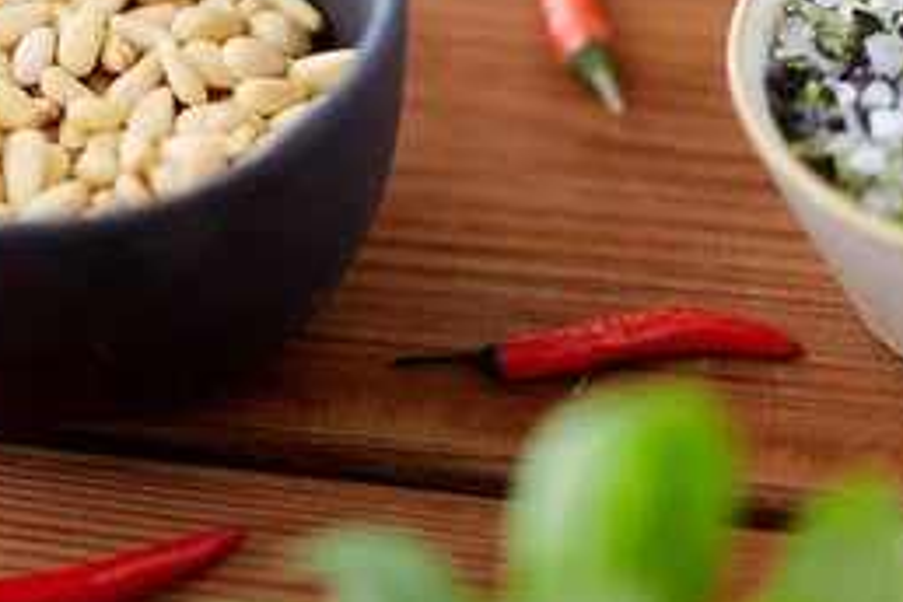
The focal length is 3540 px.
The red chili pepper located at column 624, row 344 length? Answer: It's 61 mm long.
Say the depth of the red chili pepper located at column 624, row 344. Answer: I'd estimate 523 mm.
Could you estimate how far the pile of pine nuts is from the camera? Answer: The camera is 535 mm from the pile of pine nuts.
